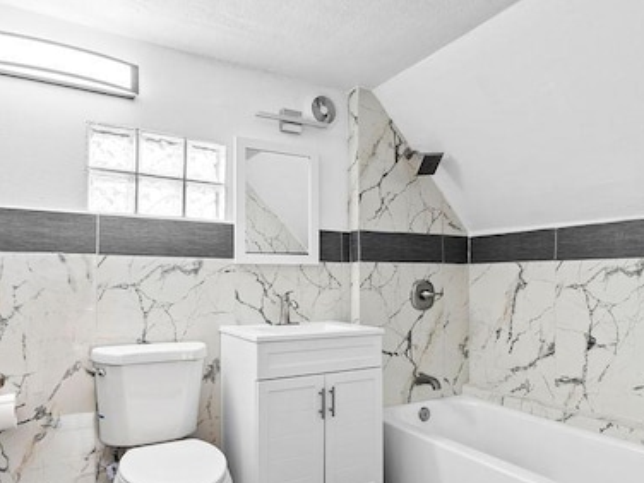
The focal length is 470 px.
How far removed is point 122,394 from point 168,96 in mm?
1398

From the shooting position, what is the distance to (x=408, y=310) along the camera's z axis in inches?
111

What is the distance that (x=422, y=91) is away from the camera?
2633 mm

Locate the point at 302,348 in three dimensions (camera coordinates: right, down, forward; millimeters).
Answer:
(-86, 484, 2084)

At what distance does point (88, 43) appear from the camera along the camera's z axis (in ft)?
7.33

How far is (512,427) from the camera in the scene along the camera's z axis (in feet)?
8.12

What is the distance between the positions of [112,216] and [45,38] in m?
0.78

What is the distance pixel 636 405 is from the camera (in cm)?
206

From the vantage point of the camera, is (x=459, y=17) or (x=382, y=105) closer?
(x=459, y=17)

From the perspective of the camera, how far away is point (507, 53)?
214 centimetres

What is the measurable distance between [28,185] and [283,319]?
1.31 metres

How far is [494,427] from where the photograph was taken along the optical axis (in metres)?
2.58

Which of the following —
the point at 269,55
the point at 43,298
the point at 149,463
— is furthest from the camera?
the point at 269,55

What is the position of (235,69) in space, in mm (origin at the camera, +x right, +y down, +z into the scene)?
(-443, -878, 2559)

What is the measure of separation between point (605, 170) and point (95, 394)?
8.24ft

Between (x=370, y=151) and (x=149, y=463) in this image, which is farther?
(x=370, y=151)

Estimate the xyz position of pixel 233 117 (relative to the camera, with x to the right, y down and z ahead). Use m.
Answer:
(-0.45, -0.63, 2.54)

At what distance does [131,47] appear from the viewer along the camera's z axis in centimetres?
231

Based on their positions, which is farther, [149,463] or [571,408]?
[571,408]

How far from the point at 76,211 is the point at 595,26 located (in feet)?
7.30

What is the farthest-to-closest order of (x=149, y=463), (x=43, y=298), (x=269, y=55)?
(x=269, y=55)
(x=43, y=298)
(x=149, y=463)

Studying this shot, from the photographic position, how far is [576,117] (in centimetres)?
210

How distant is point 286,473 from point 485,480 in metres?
0.83
